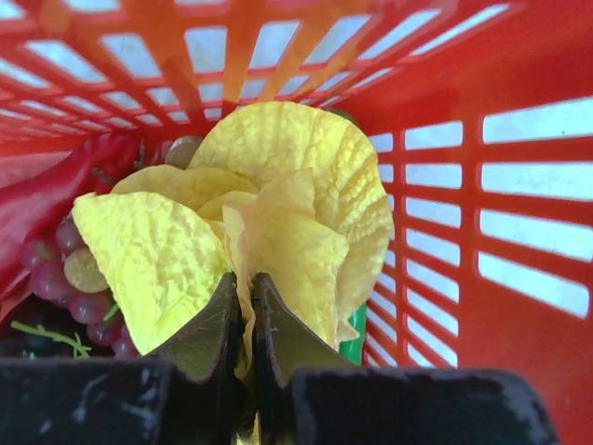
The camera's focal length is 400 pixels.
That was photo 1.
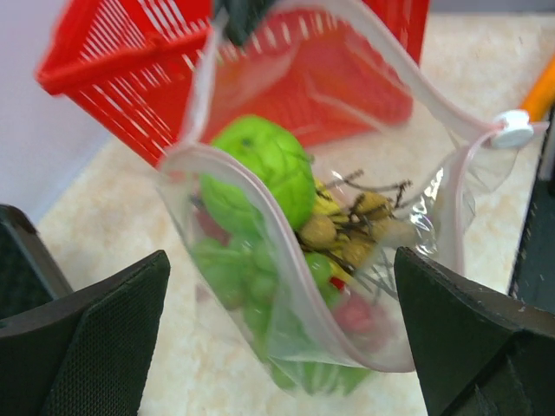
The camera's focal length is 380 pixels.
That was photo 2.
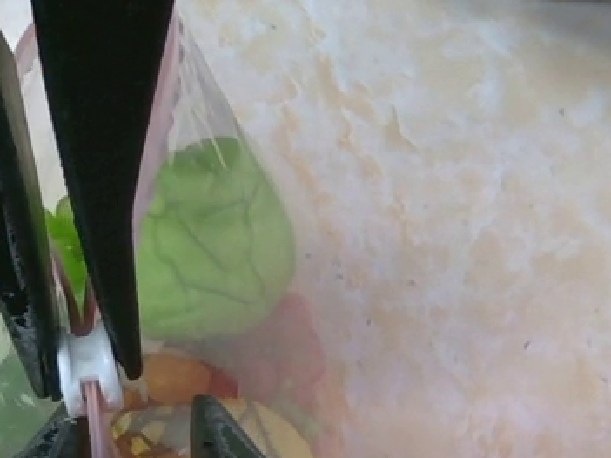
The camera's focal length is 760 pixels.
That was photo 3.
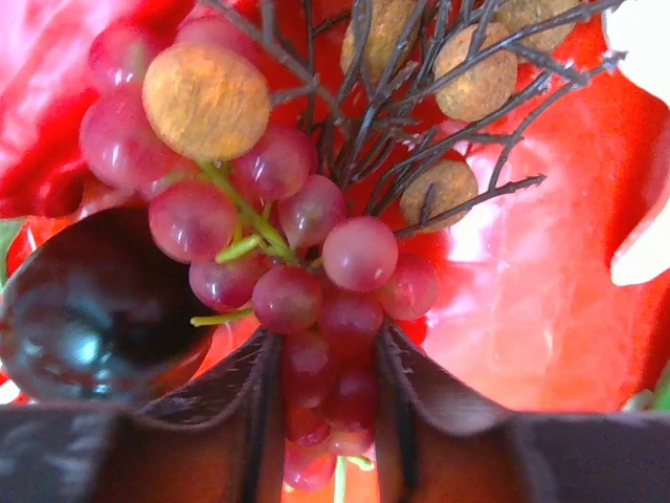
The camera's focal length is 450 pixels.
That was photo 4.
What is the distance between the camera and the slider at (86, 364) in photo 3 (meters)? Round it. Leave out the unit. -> 0.12
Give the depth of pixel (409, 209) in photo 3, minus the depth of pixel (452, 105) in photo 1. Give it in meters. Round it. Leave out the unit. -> 0.28
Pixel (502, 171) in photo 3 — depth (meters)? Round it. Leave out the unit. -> 0.44
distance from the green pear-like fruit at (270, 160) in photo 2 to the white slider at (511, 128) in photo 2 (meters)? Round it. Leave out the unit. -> 0.11
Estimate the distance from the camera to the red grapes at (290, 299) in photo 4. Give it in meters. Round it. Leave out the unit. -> 0.10
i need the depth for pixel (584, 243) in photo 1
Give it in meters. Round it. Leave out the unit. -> 0.11
